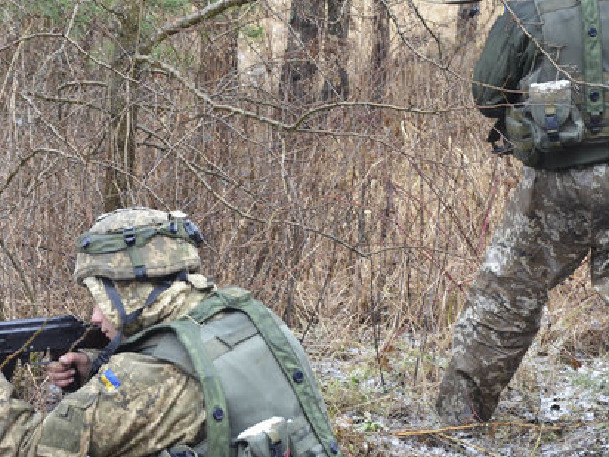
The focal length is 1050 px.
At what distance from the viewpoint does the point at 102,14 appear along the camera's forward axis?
4615 millimetres

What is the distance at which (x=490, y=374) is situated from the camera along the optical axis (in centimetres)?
461

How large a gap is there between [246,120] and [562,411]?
6.81 feet

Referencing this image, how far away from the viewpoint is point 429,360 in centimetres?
525

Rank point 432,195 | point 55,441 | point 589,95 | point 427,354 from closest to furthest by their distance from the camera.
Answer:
point 55,441 < point 589,95 < point 427,354 < point 432,195

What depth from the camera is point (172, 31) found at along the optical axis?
4280 millimetres

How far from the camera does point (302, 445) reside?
108 inches

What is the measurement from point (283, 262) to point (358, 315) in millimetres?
826

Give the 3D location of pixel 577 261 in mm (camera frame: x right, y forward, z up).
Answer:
(1135, 4471, -137)

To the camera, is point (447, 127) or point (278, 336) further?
point (447, 127)

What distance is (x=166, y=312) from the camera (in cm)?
278

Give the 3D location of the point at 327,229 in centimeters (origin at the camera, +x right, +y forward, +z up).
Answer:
(12, 561, -1)

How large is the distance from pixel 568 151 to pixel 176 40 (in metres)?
2.13

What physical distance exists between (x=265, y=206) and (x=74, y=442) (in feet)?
7.84

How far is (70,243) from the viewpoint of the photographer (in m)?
4.52

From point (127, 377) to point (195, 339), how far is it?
0.66 ft

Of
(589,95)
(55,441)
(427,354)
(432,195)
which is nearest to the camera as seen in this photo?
(55,441)

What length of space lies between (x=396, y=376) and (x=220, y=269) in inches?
40.5

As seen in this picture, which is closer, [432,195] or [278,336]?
[278,336]

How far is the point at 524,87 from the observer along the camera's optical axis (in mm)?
4308

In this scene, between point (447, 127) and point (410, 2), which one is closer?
point (410, 2)

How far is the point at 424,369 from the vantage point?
516 centimetres

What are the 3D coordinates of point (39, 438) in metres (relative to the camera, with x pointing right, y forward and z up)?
(-0.68, 2.62, -0.54)
